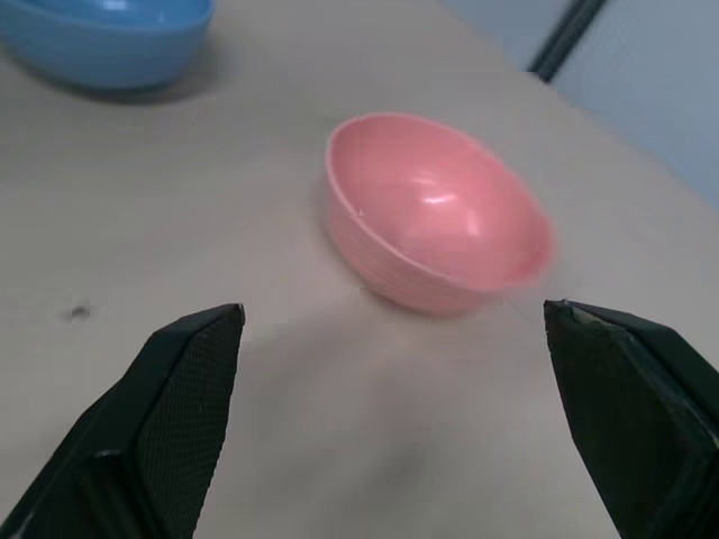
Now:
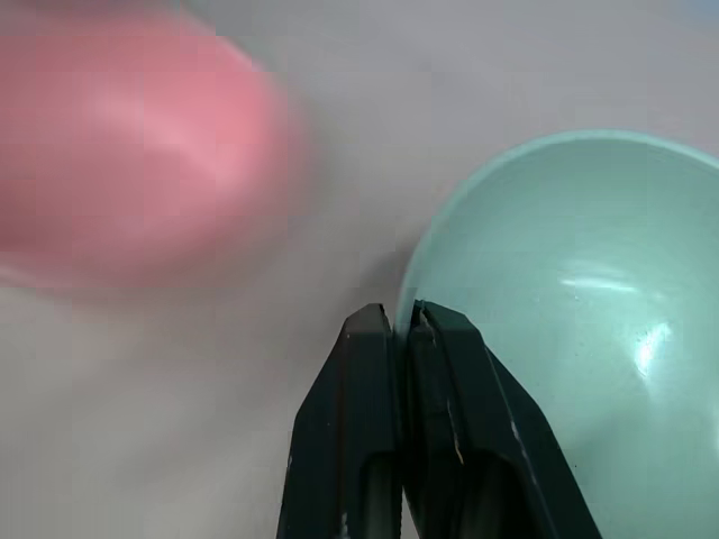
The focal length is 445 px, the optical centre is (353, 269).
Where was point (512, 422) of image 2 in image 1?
on the gripper
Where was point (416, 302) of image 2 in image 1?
on the gripper
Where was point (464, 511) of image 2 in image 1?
on the gripper
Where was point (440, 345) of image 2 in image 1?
on the gripper
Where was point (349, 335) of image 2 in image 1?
on the gripper
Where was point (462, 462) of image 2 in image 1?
on the gripper
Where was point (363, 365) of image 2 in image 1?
on the gripper
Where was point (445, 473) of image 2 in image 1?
on the gripper
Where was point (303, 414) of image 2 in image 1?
on the gripper
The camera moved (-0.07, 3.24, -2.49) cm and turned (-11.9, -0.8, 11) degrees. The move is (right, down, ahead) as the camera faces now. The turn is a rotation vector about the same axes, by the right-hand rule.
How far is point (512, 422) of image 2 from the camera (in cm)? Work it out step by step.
Same point in image 1: it moves with the camera, so can't triangulate
Estimated depth ≈ 6.2 cm
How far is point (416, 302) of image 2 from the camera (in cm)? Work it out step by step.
Same point in image 1: it moves with the camera, so can't triangulate
Estimated depth ≈ 9.0 cm
